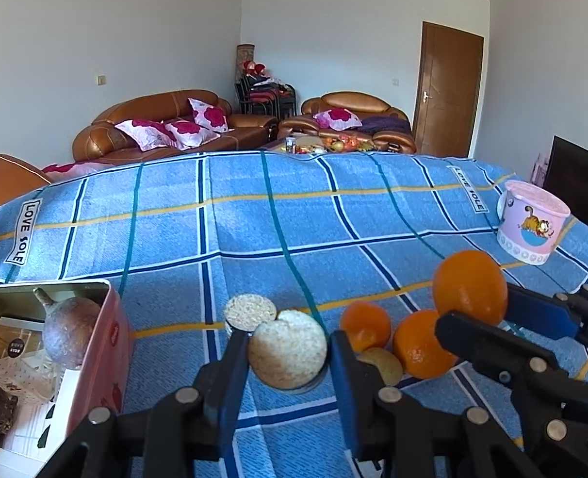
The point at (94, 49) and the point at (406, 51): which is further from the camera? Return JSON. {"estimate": "point at (406, 51)"}
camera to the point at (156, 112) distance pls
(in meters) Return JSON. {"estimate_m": 2.36}
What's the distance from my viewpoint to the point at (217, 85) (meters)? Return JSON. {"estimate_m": 3.51}
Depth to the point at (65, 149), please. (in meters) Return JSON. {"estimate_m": 1.79}
